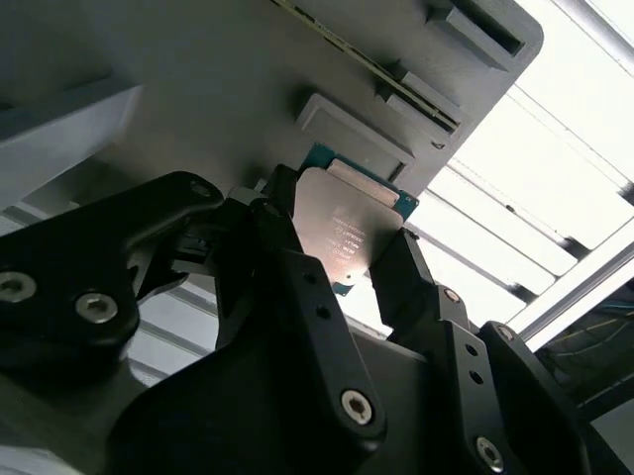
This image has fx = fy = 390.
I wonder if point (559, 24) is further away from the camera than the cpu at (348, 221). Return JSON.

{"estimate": true}

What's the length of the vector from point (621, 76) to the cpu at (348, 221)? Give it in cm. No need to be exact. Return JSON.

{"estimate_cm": 15}

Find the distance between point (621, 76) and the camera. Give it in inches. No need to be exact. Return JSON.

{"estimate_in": 7}

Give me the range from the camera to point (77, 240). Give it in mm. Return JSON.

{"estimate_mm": 72}

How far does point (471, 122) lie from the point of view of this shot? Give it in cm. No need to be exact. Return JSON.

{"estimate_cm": 18}

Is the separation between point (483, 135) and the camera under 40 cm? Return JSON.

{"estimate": true}

